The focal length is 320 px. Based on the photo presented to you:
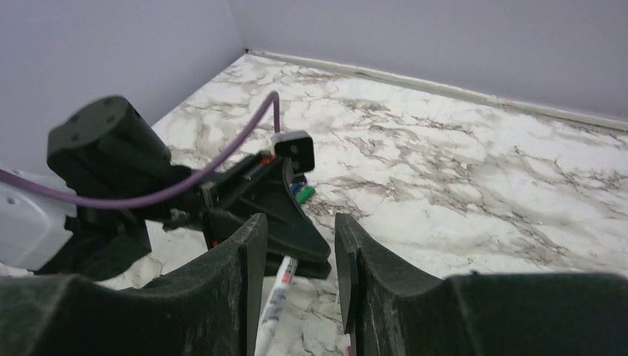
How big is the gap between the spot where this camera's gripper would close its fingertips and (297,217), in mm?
83

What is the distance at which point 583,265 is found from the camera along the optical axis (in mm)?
348

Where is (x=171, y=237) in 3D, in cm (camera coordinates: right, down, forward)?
(-21.5, 8.5, 47.4)

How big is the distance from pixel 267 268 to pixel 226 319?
14.9 centimetres

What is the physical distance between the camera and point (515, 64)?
0.51 meters

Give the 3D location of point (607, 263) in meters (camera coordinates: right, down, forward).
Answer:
(0.316, 0.091, 0.345)

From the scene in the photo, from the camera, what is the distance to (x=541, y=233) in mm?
380

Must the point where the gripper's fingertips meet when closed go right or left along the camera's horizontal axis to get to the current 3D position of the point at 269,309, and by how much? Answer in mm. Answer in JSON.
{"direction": "left", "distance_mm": 19}

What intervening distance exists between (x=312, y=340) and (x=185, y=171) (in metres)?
0.22

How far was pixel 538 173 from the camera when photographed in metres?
0.43

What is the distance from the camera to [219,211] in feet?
0.73

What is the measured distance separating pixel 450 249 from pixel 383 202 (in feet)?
0.35

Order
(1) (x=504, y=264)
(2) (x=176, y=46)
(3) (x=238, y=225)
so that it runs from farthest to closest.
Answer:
(2) (x=176, y=46) → (1) (x=504, y=264) → (3) (x=238, y=225)

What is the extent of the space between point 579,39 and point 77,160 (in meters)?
0.60

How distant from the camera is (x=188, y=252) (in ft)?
1.48

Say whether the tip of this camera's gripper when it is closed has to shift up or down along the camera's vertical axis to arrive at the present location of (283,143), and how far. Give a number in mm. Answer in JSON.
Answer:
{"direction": "up", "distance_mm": 54}

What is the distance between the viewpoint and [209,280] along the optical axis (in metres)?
0.07

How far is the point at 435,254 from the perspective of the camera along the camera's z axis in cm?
38.7

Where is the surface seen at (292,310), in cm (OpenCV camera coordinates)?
(-2.7, 15.1, 37.3)

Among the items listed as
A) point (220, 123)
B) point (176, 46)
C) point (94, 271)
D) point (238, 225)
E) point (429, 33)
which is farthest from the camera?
point (176, 46)

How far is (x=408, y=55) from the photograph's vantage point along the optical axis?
612 millimetres

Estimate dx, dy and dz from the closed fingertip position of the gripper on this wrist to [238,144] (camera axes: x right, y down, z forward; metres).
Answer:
(-0.057, -0.048, 0.114)

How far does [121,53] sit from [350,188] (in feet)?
1.72

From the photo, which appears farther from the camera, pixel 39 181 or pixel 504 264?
pixel 504 264

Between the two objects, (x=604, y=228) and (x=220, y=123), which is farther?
(x=220, y=123)

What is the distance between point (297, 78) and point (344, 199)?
1.140ft

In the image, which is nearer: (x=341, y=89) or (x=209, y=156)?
(x=209, y=156)
